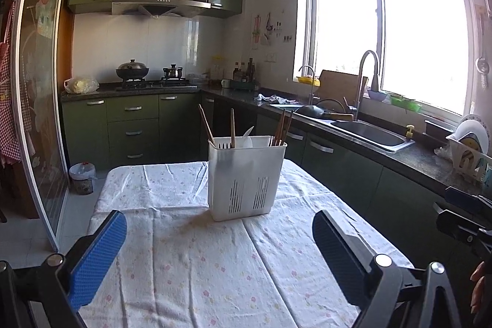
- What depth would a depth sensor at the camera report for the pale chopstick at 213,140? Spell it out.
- forty-one centimetres
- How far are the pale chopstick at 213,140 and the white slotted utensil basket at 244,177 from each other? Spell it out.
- nine centimetres
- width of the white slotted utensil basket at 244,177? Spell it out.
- fourteen centimetres
